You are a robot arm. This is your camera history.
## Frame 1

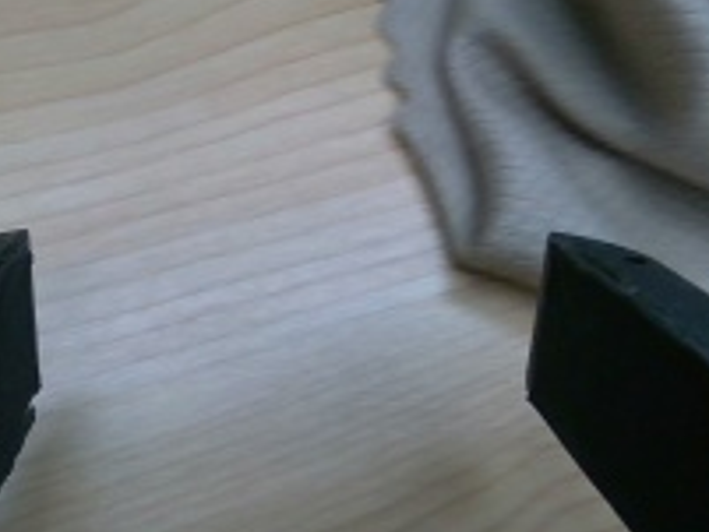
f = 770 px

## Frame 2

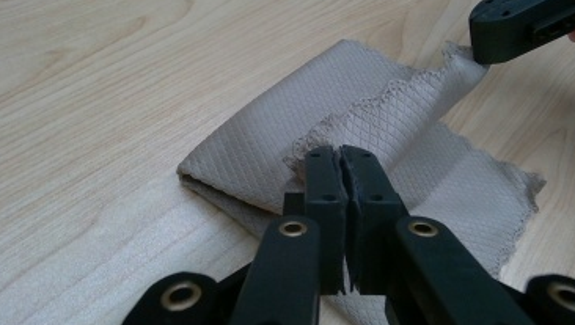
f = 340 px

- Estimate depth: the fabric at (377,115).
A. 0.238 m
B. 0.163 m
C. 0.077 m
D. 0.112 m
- D
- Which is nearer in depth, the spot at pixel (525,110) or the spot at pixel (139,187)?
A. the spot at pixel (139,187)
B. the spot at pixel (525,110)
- A
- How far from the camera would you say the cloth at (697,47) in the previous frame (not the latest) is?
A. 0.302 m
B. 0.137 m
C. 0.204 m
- B
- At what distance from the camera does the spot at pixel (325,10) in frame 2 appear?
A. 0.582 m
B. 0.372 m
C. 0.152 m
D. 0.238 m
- D
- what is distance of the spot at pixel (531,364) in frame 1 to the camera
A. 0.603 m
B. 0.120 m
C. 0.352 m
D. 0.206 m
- B
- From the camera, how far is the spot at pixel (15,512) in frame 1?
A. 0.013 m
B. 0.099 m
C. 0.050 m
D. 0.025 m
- B
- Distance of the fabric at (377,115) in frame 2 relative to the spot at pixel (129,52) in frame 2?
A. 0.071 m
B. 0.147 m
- B
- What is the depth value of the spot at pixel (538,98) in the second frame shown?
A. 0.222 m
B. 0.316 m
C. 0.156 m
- A
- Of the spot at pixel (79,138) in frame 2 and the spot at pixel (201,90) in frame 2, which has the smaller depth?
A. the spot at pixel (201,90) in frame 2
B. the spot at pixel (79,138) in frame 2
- B
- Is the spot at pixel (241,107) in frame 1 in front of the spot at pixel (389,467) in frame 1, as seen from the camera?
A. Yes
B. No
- B
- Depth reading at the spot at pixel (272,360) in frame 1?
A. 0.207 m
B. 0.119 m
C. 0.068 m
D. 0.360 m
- B
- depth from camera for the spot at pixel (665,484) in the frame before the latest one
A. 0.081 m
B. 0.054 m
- A
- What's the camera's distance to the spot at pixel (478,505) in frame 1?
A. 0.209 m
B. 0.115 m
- B
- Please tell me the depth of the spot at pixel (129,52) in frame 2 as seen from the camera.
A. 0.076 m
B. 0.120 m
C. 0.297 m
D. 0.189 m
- D
